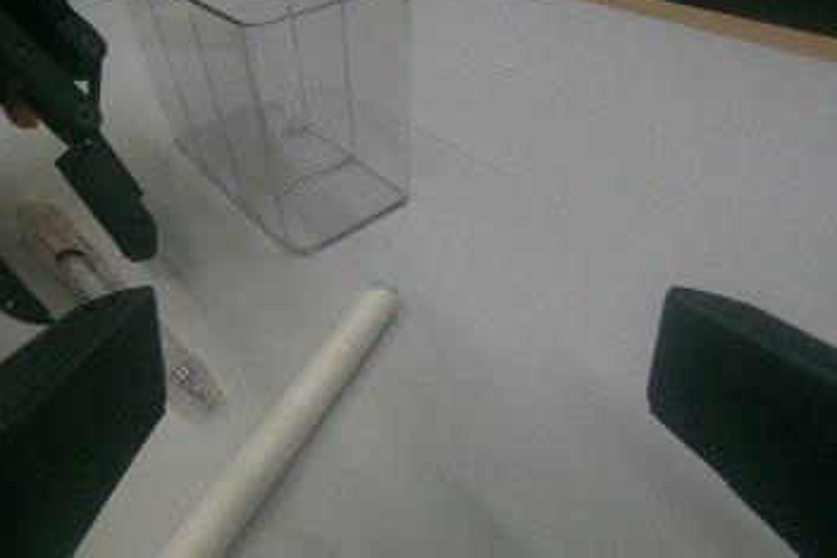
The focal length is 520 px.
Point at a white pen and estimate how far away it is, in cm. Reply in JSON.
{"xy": [284, 416], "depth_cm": 13.9}
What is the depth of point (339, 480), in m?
0.14
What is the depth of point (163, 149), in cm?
26.9
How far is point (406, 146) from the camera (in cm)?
20.1
